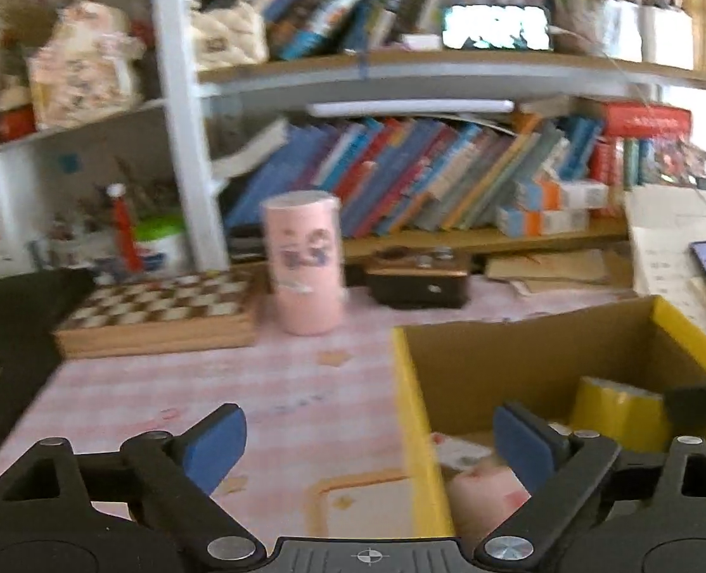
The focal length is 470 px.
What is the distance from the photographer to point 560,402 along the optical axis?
38.0 cm

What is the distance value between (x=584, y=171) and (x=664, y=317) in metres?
0.469

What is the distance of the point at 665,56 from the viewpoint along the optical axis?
563 millimetres

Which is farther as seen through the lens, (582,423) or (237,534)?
(582,423)

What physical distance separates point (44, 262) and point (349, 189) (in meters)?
0.616

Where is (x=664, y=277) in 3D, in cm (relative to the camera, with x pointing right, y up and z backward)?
(40.4, 1.3, -52.1)

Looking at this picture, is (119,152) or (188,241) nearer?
(188,241)

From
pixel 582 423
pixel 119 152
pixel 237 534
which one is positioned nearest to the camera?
pixel 237 534

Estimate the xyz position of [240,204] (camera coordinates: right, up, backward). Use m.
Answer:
(-0.179, 0.131, -0.734)

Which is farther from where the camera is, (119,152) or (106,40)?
(119,152)

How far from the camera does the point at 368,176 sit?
0.718 meters

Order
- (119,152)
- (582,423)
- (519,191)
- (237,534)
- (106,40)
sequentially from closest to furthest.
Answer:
(237,534), (582,423), (106,40), (519,191), (119,152)

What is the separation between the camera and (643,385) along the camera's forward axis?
37.0cm

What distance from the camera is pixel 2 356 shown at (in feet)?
1.712

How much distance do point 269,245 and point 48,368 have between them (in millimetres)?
349

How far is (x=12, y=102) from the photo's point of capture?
600mm

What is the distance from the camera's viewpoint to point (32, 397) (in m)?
0.486

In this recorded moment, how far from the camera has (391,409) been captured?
440 millimetres

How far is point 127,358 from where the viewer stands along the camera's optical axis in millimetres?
562

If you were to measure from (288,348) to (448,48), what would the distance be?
1.541 ft

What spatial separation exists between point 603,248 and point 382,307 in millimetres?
396

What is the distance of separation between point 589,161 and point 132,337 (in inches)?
29.91

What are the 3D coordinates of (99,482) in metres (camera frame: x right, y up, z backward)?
(-0.053, -0.040, -0.082)
